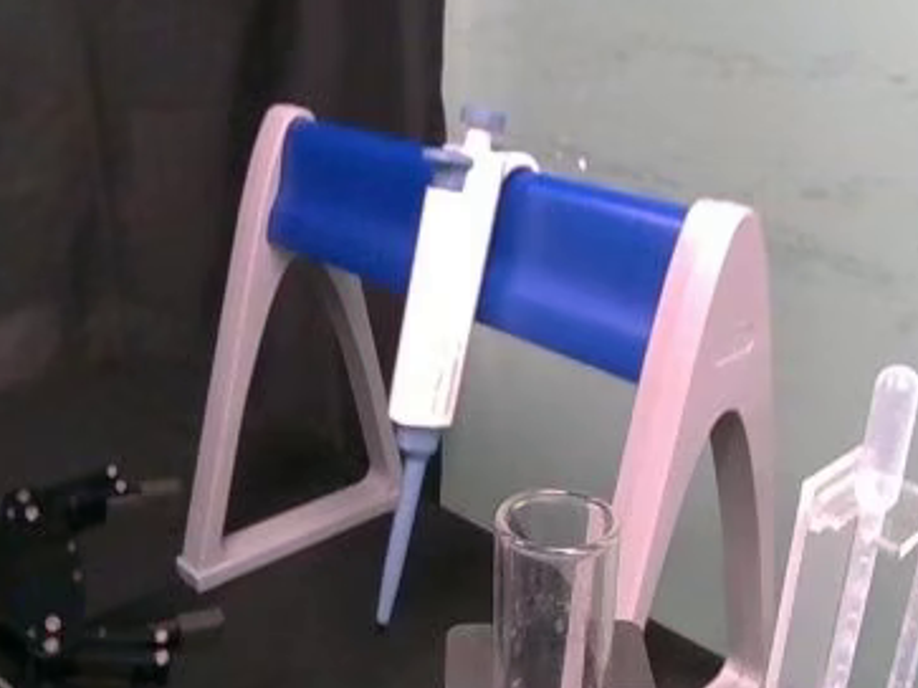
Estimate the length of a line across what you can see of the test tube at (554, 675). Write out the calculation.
Actual span ≈ 1.5 cm
Endpoints: (494, 675), (603, 675)
Span in pixels = 603 - 494 = 109 px
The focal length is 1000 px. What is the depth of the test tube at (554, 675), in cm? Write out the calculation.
Distance from the camera = focal length * actual span / span in pixels = 1000 * 1.5 / 109 = 13.8 cm
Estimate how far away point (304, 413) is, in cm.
102.4
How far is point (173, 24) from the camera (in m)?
0.810
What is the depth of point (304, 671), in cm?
53.7
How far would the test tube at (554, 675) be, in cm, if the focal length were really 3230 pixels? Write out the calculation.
Distance from the camera = focal length * actual span / span in pixels = 3230 * 1.5 / 109 = 44.4 cm
